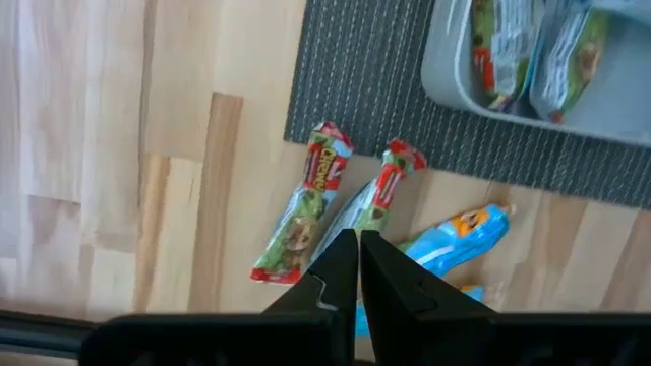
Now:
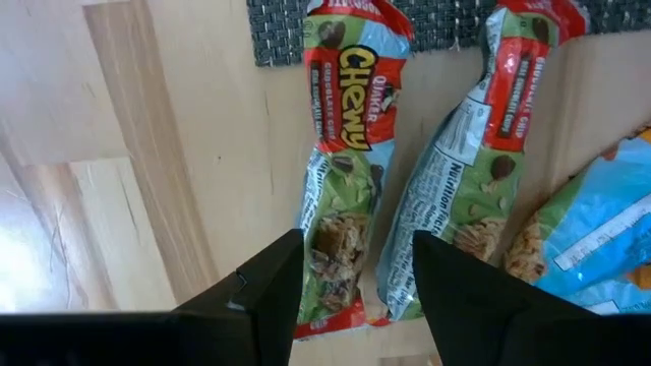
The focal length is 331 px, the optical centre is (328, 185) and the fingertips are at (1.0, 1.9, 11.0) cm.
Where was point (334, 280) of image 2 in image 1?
[291, 248]
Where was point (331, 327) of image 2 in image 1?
[282, 280]
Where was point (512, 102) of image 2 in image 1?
[385, 188]
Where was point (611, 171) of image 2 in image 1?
[433, 232]
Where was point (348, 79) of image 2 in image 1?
[323, 159]
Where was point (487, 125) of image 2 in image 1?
[375, 194]
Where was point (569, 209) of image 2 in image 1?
[411, 245]
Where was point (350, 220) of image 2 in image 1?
[307, 221]
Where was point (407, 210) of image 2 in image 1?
[337, 225]
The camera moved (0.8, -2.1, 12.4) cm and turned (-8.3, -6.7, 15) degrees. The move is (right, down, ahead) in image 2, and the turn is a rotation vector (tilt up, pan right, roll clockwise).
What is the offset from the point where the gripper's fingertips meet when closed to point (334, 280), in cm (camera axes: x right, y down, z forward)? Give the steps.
Match in image 1: (291, 248)
Lens distortion: small
With the camera's turn undone = (291, 248) rotated by (8.3, 6.7, -15) degrees = (341, 202)
Disparity in y = 202 - 280 = -78 px
Pixels from centre = 202 - 185 = 17 px
Depth = (focal length * move down - pixels from centre * move ahead) / disparity = (331 * (-2.1) - 17 * 12.4) / (-78) = (-695.1 - 210.8) / (-78) = -905.9 / (-78) = 11.6 cm
Right of the camera = (x - centre x) * depth / focal length = (334 - 328) * 11.6 / 331 = 0.2 cm
Down from the camera = (y - centre y) * depth / focal length = (280 - 185) * 11.6 / 331 = 3.3 cm
From the fingertips = (right, down, depth) - fingertips = (0.2, 3.3, 11.6) - (1.0, 1.9, 11.0) = (-0.8, 1.4, 0.6) cm
Would closing now pinch that exact spot? maybe
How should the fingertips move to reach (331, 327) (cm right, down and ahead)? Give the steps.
Match in image 1: (282, 280)
Lens distortion: small
With the camera's turn undone = (282, 280) rotated by (8.3, 6.7, -15) degrees = (340, 233)
Disparity in y = 233 - 327 = -94 px
Pixels from centre = 233 - 185 = 48 px
Depth = (focal length * move down - pixels from centre * move ahead) / disparity = (331 * (-2.1) - 48 * 12.4) / (-94) = (-695.1 - 595.2) / (-94) = -1290.3 / (-94) = 13.7 cm
Right of the camera = (x - centre x) * depth / focal length = (331 - 328) * 13.7 / 331 = 0.1 cm
Down from the camera = (y - centre y) * depth / focal length = (327 - 185) * 13.7 / 331 = 5.9 cm
From the fingertips = (right, down, depth) - fingertips = (0.1, 5.9, 13.7) - (1.0, 1.9, 11.0) = (-0.9, 4.0, 2.7) cm
Would closing now pinch that exact spot? no
